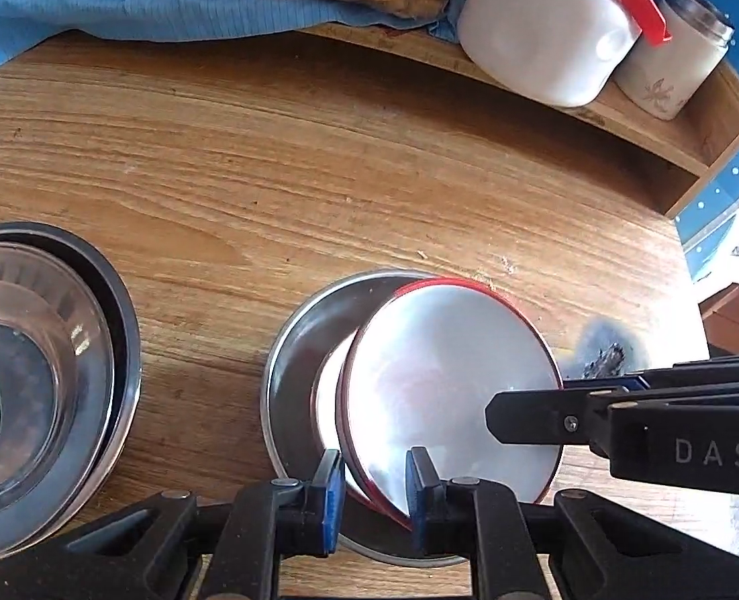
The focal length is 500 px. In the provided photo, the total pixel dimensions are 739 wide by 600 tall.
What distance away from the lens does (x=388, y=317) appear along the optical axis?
0.160 metres

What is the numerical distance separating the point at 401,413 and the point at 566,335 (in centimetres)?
17.9

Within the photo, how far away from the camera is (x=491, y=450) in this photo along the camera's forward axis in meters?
0.168

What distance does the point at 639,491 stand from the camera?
25.3 cm

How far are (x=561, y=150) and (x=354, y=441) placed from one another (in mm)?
355

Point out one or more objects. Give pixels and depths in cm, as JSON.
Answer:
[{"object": "red-rimmed bowl", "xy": [451, 394], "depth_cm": 16.9}, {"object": "white jar", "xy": [671, 66], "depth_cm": 31.1}, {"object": "white jug", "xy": [551, 33], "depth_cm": 25.6}]

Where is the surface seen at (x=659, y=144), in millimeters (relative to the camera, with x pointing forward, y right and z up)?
(336, 227, 128)

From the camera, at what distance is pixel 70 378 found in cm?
20.1

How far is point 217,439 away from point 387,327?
4.34 inches

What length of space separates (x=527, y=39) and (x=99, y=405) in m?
0.303

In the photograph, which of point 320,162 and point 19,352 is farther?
point 320,162

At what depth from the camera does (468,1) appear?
11.56 inches

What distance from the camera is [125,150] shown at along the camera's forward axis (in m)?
0.294

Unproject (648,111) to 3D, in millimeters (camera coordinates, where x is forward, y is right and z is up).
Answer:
(350, 229, 161)

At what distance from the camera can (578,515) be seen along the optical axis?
82 millimetres

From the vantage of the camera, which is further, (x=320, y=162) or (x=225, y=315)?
(x=320, y=162)

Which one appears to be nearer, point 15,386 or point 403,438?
point 403,438

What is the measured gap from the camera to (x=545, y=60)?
273mm
